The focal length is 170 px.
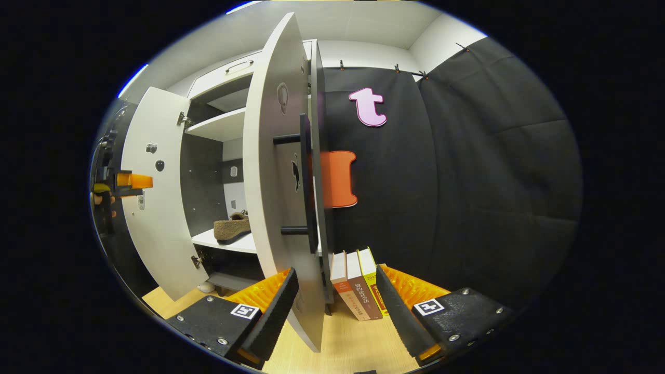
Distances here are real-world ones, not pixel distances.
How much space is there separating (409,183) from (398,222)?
24.1 centimetres

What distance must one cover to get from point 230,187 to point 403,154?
0.906 m

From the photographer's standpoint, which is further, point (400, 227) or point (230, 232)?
point (400, 227)

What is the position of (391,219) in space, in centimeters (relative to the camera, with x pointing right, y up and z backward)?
(30.3, -16.7, -81.0)

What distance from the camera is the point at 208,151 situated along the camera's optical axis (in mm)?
579

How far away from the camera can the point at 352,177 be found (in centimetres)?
80.7

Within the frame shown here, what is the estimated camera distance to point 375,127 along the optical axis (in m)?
0.794

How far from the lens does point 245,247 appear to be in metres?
0.421

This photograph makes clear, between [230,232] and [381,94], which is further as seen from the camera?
[381,94]

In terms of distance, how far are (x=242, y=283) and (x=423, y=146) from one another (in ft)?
3.677

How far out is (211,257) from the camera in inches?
20.36

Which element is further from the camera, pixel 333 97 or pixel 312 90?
pixel 333 97

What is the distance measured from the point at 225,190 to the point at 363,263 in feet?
2.419

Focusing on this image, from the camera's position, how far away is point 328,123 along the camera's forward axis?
2.608ft

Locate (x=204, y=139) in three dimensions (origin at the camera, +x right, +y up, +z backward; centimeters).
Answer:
(-58.0, 26.1, -54.6)

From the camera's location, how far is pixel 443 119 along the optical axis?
0.717 meters

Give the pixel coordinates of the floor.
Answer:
(353, 348)

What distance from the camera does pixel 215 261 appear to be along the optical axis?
54.0 centimetres
